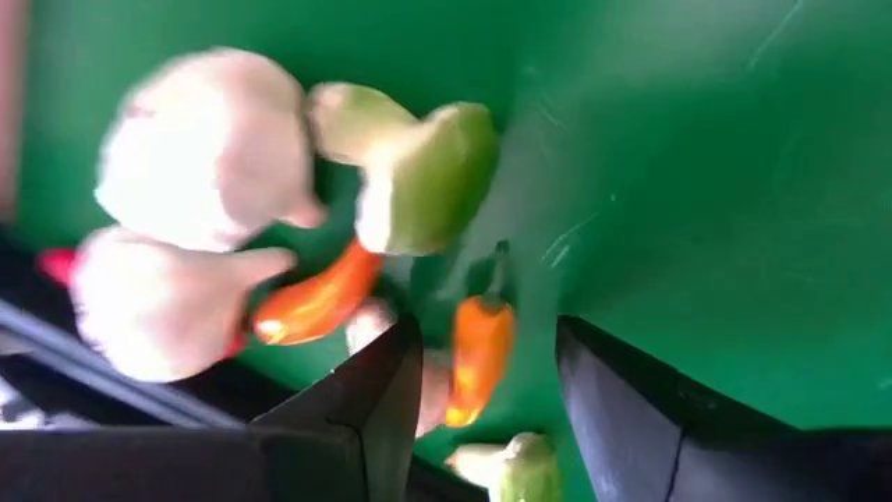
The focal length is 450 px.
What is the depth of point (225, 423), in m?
0.141
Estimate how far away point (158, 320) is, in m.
0.098
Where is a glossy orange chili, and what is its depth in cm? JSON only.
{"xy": [314, 299], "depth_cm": 10.5}
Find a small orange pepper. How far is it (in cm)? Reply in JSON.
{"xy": [477, 354], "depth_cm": 10.5}
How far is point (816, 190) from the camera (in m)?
0.083
